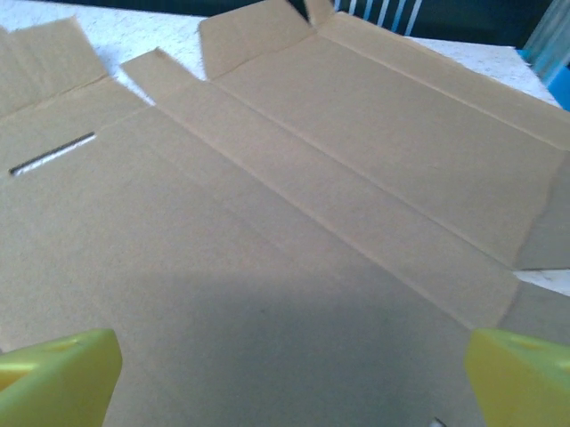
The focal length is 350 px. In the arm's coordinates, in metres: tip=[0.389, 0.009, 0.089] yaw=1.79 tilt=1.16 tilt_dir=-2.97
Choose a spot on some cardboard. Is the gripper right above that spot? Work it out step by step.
Cardboard: at (294, 235)
Spot straight below the gripper: (272, 409)
Error right in the image ≈ 0.011 m
Error up in the image ≈ 0.095 m
Image right, in the arm's axes = (cos(yaw), sin(yaw)) = (cos(1.79), sin(1.79)) = (-0.217, 0.976)
Image up, in the arm's axes = (-sin(yaw), cos(yaw)) = (-0.976, -0.217)
Move = error right × image right + error up × image up = 0.011 × (-0.217, 0.976) + 0.095 × (-0.976, -0.217) = (-0.095, -0.010) m
New position = tip + move = (0.389, 0.009) + (-0.095, -0.010) = (0.294, -0.001) m
Length of the move = √((-0.095)² + (-0.010)²) = 0.096 m
Lined up (within 0.02 m)? 0.096 ≥ 0.02, so no
